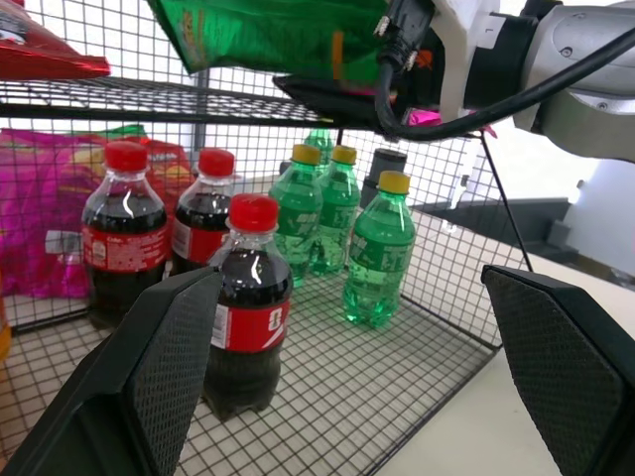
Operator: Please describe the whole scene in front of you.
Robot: Drinks and shiny packets are arranged on a wire mesh shelf, with dark bottles towards the left and green ones near the middle. More packets sit on the upper level, and part of a robot arm with a black cable reaches in at the top right. A pale surface runs along the right side.
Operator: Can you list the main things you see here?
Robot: I see dark cola bottles with red caps, green bottles with yellow caps, colourful snack bags, a wire mesh shelf and part of a robot arm.
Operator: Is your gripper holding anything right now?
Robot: No, my black fingers are spread open with nothing held between them.
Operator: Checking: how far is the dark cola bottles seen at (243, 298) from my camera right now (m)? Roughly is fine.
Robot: 0.25 m
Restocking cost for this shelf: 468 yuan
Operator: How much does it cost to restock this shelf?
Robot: Restocking this shelf costs 468 yuan.
